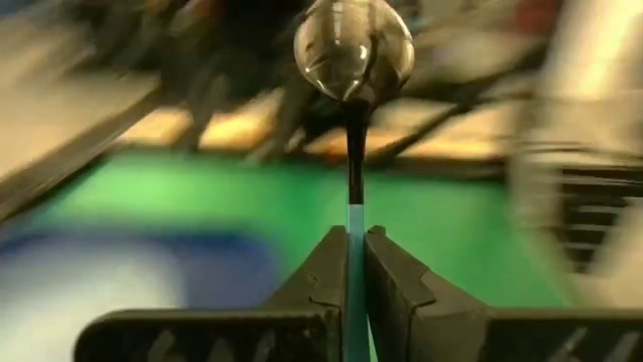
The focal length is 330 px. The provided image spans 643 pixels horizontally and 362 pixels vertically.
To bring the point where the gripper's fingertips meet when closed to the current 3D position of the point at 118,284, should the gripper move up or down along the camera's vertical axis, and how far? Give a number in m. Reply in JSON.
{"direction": "down", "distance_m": 0.083}

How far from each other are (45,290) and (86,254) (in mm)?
47

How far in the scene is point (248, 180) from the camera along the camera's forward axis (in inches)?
19.83

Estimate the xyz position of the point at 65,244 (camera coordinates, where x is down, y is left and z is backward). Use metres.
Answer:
(0.067, 0.286, -0.356)

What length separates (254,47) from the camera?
0.22 meters

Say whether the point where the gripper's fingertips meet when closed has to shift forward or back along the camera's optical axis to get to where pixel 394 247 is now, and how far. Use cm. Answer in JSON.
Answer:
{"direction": "back", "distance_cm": 2.3}

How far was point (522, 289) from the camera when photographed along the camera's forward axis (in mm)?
356

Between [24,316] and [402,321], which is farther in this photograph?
[24,316]

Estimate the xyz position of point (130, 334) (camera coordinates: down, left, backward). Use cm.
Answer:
(1.6, 2.1, -3.5)

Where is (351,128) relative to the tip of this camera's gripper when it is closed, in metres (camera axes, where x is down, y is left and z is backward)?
(-0.039, 0.001, -0.005)

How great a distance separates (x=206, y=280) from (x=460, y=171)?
0.42 m

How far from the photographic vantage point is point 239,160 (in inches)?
21.62

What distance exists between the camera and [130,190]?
46.7 centimetres

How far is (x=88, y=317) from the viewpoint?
29.8cm

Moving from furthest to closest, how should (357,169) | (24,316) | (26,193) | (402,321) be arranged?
(26,193) > (24,316) > (357,169) > (402,321)

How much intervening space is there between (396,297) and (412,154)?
0.50 m

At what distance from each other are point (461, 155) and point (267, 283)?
378 mm

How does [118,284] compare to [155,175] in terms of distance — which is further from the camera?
[155,175]

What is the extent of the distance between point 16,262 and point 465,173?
1.941ft

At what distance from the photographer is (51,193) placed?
450 millimetres

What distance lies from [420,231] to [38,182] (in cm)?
53.4

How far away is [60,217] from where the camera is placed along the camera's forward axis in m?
0.41

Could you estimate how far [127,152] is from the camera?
547 mm

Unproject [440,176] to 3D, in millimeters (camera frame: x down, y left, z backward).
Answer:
(-12, -191, -535)

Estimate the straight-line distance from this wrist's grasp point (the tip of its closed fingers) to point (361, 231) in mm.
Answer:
13

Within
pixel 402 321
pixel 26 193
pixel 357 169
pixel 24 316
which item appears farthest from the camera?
pixel 26 193

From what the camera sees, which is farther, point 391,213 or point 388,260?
point 391,213
